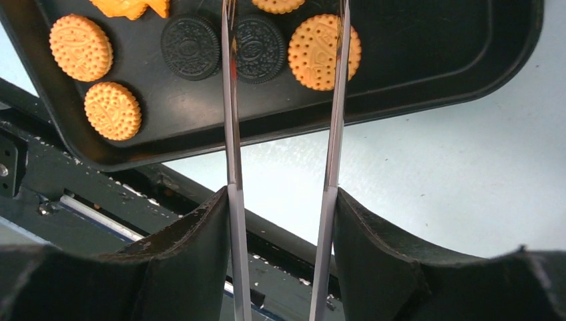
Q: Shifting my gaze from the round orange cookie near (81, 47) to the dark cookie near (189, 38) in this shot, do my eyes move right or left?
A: Right.
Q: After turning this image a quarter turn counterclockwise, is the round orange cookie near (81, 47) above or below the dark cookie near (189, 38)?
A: Below.
